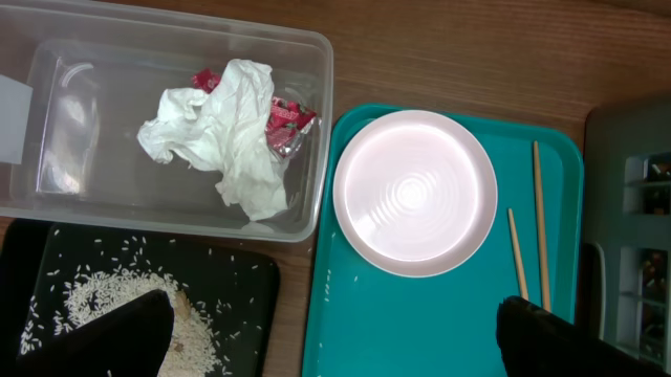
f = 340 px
**Question:** Using the camera on my hand, how far up or down is the teal tray near (396,326) from where I point (cm)? Format: JSON Count down as positive.
**Answer:** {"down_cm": 23.8}

**Question:** State whether the chopstick near (511,218) appears left or right of the gripper. Format: JSON
**Answer:** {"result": "right"}

**Question:** Give the along-axis distance from the fingertip plane to the white napkin near (208,127). Report lengths in cm. Format: JSON
**Answer:** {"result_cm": 26.7}

**Question:** Right or left: which way to slide the gripper toward the teal tray near (396,326)? Format: JSON
**Answer:** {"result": "right"}

